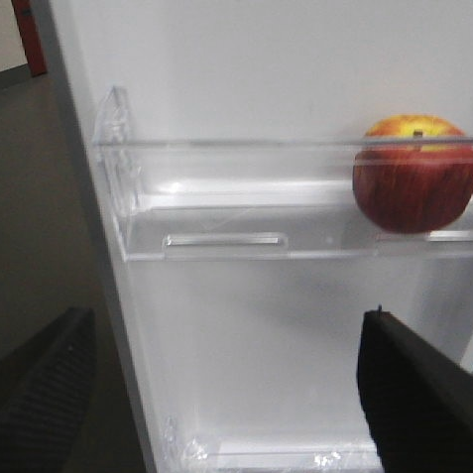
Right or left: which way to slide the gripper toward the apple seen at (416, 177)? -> right
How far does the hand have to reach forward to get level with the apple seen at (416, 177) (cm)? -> roughly 17.4 cm
